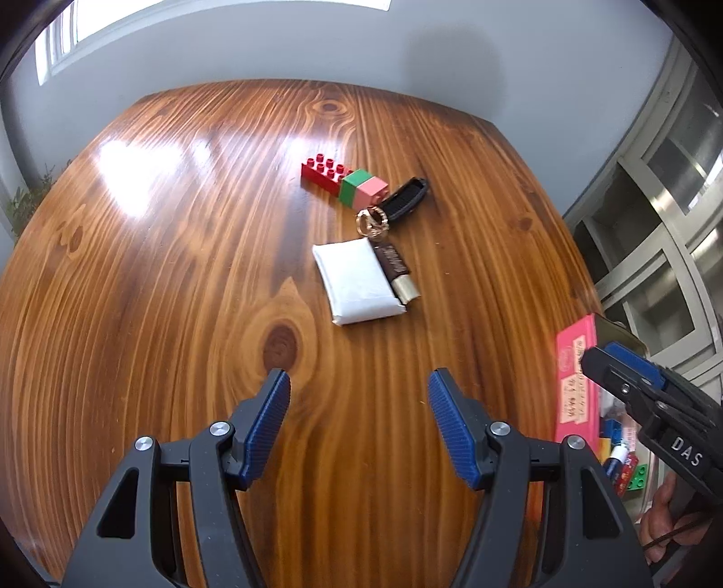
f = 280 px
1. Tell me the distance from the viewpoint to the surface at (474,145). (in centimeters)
45.7 cm
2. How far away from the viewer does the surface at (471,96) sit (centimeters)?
57.2 cm
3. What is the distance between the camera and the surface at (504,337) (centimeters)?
24.8 cm
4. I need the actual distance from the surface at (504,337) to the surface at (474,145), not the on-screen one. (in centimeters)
41.7 cm
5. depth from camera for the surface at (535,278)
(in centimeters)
30.1 cm
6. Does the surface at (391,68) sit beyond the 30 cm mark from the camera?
yes
